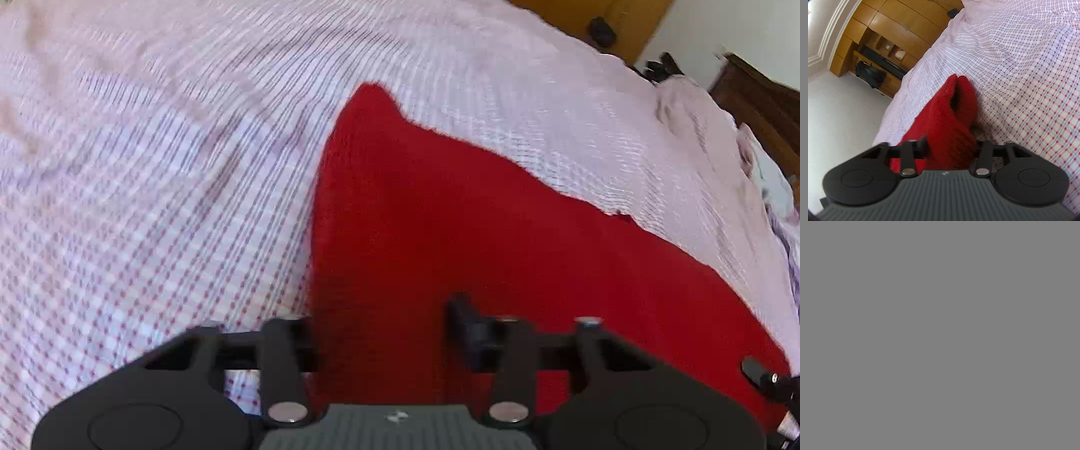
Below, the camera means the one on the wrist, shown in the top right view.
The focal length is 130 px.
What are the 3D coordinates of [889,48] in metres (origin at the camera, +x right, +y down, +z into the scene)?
(-1.427, -1.431, 2.672)

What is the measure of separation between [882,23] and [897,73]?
133.8 cm

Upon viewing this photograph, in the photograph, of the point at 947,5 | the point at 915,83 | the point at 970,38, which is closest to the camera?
the point at 970,38

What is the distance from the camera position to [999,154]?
0.09 meters

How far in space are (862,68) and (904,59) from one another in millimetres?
1115

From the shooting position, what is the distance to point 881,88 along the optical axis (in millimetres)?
3284

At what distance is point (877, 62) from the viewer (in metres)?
2.69

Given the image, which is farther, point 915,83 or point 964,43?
point 915,83

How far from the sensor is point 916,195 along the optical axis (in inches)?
1.63

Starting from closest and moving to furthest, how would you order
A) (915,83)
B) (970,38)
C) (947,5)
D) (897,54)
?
(970,38)
(915,83)
(947,5)
(897,54)

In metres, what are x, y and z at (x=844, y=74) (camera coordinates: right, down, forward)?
(-2.838, -0.907, 2.590)

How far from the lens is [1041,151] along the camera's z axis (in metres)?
0.07

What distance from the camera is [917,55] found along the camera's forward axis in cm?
248.8

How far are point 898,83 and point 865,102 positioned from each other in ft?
3.26

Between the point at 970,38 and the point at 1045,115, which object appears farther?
the point at 970,38

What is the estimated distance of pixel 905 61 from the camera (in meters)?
2.65

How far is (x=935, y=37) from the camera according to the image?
2252 mm

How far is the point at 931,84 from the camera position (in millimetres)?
390

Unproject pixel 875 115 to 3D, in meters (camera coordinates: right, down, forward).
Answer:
(-1.695, 0.217, 2.649)

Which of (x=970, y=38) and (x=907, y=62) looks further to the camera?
(x=907, y=62)

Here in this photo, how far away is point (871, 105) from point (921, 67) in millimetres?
2671

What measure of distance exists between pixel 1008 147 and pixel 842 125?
8.769 feet

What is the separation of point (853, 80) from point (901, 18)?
2.13 meters
